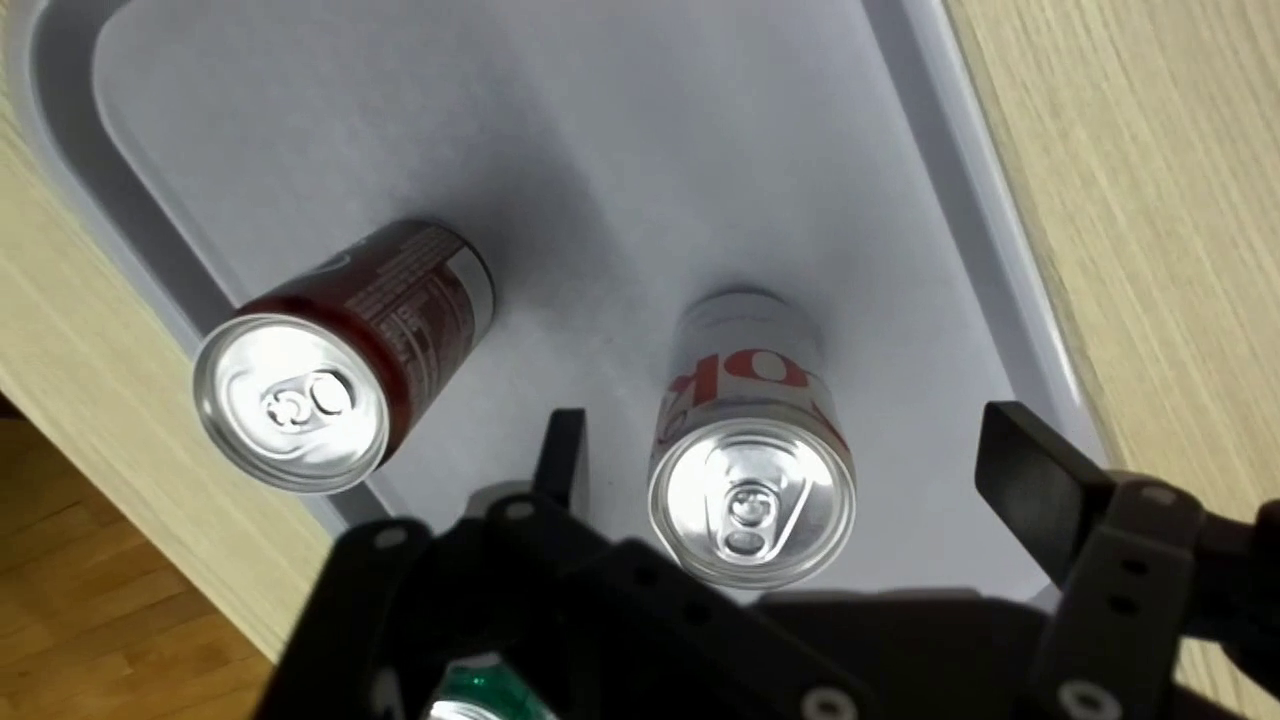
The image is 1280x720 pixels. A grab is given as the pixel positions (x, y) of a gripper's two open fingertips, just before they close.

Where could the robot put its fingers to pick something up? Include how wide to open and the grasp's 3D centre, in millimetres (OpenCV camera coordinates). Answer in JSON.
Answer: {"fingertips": [[620, 449], [879, 438]], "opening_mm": 77, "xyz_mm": [30, 28, 219]}

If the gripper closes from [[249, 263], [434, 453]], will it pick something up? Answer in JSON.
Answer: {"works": true}

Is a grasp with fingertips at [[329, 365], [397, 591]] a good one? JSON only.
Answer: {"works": false, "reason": "finger_hits_object"}

